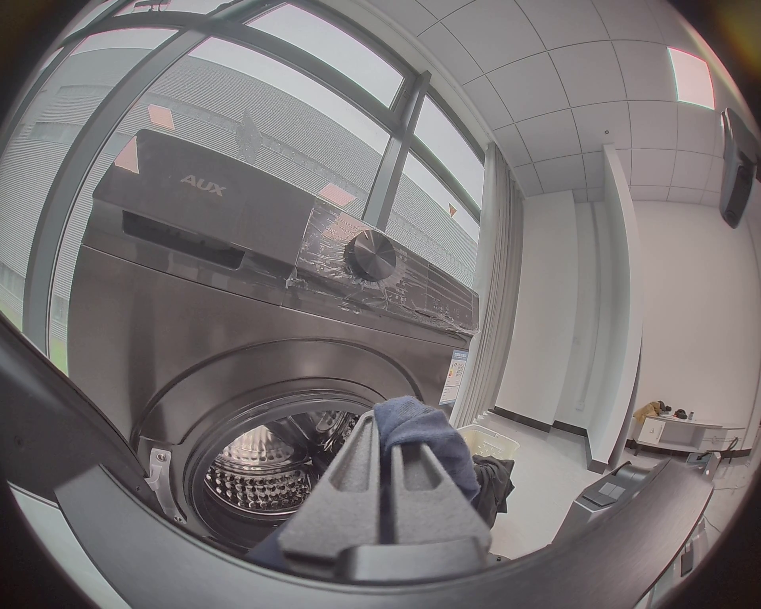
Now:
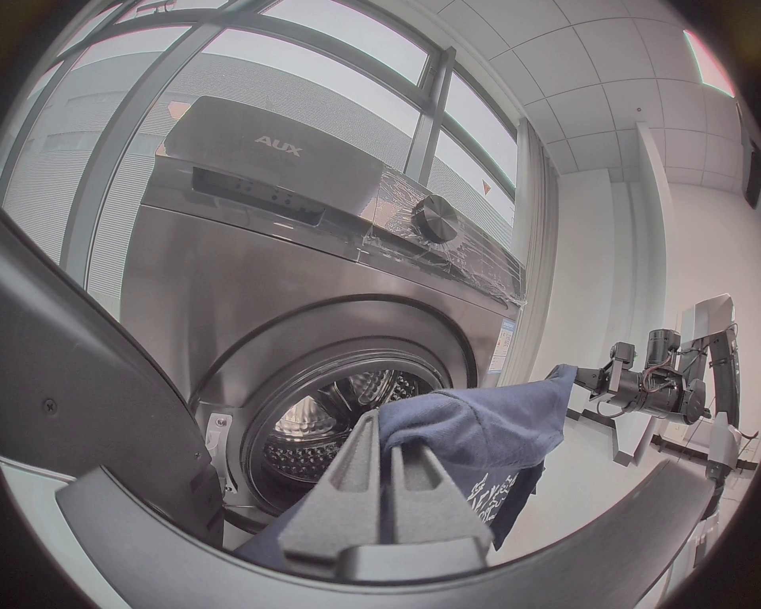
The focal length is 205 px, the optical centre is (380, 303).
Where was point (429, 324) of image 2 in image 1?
[368, 362]
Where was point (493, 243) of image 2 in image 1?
[441, 275]
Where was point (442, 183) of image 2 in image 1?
[410, 202]
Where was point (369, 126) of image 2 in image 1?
[338, 147]
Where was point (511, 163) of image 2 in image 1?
[478, 186]
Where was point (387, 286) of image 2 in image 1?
[317, 327]
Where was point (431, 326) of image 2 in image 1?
[369, 363]
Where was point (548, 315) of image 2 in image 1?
[514, 332]
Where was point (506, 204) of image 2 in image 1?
[471, 225]
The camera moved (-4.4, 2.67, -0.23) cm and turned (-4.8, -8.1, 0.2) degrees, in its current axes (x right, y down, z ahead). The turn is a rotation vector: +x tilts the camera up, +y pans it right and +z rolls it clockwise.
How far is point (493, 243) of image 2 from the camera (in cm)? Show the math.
Match in image 1: (441, 275)
Lens distortion: too large to triangulate
Depth ≈ 31.3 cm
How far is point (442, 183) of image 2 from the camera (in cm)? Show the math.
Match in image 1: (410, 202)
Lens distortion: too large to triangulate
Depth ≈ 118.4 cm
